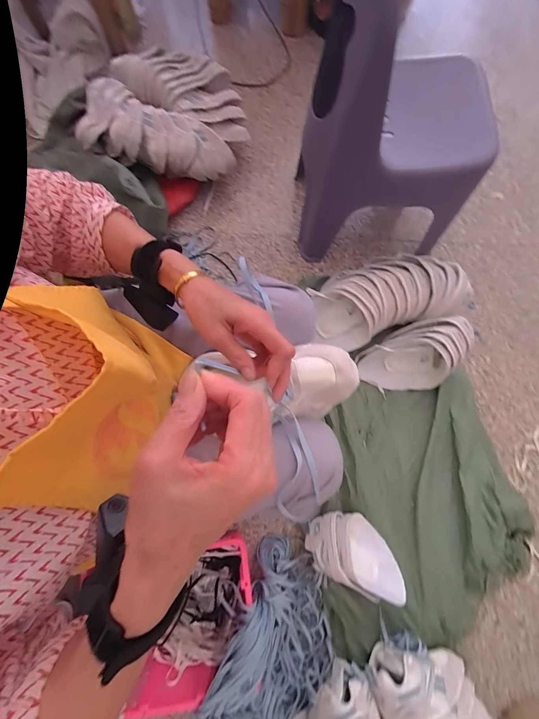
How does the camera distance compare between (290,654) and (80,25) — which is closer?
(290,654)

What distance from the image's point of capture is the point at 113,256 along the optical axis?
348 mm

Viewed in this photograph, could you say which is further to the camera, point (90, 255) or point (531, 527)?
point (531, 527)

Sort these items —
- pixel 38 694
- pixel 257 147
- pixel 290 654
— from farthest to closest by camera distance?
pixel 257 147 → pixel 290 654 → pixel 38 694

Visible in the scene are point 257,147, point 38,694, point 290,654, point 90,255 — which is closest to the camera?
point 38,694

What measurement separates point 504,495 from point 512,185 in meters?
1.030

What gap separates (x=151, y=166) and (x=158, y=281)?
748 mm

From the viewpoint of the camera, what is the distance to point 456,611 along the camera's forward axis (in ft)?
2.454

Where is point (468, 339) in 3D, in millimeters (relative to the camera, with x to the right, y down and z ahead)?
(529, -54, 800)

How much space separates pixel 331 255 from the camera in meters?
0.944

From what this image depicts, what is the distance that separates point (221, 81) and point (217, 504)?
1029 millimetres

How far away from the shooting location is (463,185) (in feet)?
2.092

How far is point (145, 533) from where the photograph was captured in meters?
0.166

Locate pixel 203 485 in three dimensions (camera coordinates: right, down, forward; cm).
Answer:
(-3.7, 7.0, 16.7)

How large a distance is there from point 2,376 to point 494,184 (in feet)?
4.681

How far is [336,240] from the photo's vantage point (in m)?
0.957

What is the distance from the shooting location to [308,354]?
0.420m

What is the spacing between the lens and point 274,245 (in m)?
0.936

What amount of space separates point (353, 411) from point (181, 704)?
2.436ft

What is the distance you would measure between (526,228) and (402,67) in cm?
66.1

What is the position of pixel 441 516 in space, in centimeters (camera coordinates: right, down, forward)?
(44.9, 40.9, 78.4)

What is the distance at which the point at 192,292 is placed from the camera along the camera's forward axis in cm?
31.2

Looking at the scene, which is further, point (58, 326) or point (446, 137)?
point (446, 137)
